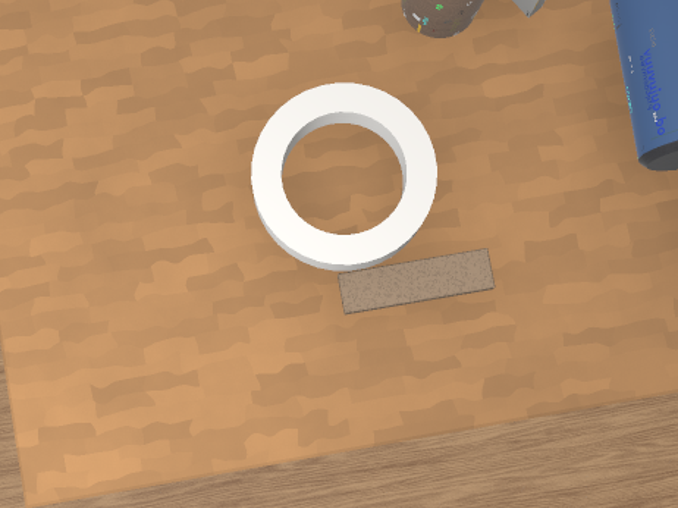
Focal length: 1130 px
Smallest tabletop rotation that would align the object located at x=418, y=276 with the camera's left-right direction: 10 degrees
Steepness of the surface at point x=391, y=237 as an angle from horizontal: 0 degrees
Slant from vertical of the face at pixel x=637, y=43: 26 degrees
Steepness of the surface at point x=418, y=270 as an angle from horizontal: 0 degrees
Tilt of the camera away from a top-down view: 10 degrees
